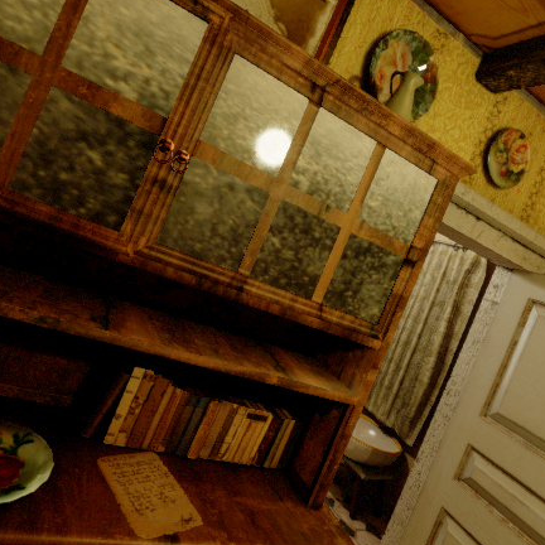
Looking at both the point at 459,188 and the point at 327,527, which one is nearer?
the point at 327,527

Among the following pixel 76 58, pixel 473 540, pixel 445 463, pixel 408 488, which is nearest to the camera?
pixel 76 58

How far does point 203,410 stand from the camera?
1.37m

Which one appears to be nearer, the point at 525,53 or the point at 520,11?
the point at 520,11

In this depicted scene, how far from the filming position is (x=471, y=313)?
137 inches

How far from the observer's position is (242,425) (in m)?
1.45

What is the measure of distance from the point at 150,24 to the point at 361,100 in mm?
595

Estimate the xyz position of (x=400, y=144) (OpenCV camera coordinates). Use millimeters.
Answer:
(390, -397, 1217)

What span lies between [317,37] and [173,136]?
945 mm

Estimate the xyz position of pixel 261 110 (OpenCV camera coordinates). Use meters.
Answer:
(-0.03, -0.43, 1.02)

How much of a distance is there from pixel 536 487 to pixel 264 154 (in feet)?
6.58

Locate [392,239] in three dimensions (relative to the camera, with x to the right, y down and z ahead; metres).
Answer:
(0.38, -0.11, 1.30)

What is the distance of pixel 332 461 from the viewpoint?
4.61 feet

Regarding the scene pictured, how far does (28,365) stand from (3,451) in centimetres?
30

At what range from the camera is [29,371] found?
4.19 ft

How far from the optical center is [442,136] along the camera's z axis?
186 centimetres

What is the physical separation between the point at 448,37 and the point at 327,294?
4.52 ft

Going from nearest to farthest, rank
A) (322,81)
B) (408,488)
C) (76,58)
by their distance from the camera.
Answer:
(76,58), (322,81), (408,488)

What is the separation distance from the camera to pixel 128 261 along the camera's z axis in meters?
0.98

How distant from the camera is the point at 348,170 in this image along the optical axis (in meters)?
1.18

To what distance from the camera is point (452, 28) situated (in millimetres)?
1744

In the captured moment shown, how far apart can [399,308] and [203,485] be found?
823 millimetres

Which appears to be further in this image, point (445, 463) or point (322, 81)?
point (445, 463)
